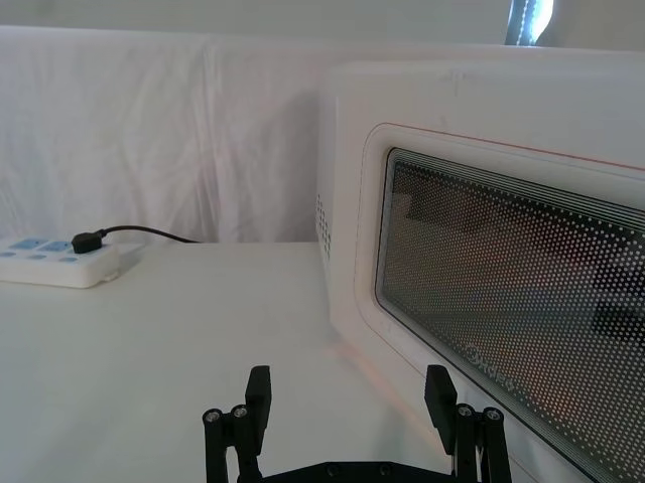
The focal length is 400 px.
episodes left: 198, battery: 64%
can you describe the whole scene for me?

a white tabletop holds a microwave on the right, its door covered in a dotted mesh pattern. on the left there's a power strip with a black plug in it, and a pale, wrinkled sheet hangs behind. two black gripper fingers poke in from the bottom.

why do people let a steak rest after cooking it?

resting helps the meat hold on to its juices when you cut it.

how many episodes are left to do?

198 episodes

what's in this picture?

a white microwave sits on a white table next to a power strip, with a black gripper in the foreground.

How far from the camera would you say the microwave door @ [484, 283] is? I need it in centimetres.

23.1 centimetres

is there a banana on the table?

no, there's no banana on the table.

